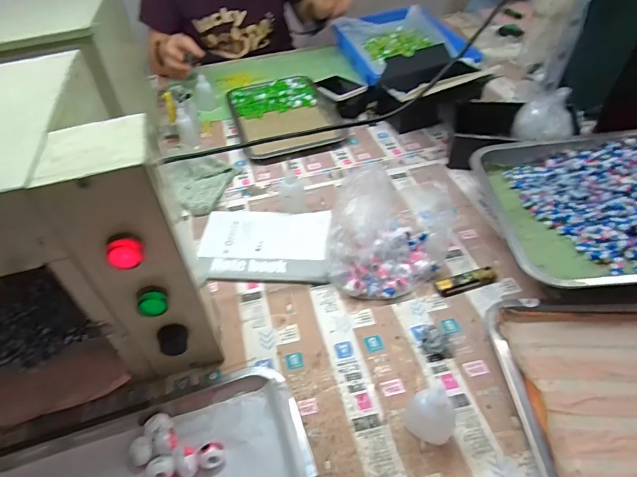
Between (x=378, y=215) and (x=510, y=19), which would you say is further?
(x=510, y=19)

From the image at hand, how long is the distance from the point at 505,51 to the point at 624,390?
0.733m

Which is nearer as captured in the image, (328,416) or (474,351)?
(328,416)

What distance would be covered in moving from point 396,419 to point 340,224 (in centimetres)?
24.1

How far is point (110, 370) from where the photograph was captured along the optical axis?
1.433 feet

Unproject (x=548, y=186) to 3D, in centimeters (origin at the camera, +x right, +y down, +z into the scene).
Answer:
(32.5, -7.4, 59.9)

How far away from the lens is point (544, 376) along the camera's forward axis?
44.3 centimetres

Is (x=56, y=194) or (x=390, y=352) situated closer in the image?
(x=56, y=194)

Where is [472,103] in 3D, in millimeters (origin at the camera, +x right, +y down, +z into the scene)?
(254, -226, 690)

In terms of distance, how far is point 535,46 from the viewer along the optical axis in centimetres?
82.2

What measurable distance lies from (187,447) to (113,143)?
287 millimetres

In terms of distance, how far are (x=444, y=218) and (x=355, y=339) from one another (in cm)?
20.8

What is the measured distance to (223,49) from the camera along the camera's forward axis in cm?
104.1

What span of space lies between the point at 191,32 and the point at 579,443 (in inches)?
44.03

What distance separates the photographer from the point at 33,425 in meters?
0.409

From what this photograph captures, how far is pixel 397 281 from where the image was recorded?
0.515 m

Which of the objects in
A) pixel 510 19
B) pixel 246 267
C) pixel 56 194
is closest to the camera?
pixel 56 194

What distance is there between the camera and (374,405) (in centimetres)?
42.4

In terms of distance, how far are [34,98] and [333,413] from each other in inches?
18.59

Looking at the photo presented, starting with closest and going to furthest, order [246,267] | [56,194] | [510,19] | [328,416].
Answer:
[56,194]
[328,416]
[246,267]
[510,19]

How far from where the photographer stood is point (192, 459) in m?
0.365

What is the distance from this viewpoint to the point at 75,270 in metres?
0.308

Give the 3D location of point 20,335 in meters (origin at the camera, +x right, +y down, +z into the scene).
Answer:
(-0.369, 0.120, 0.456)
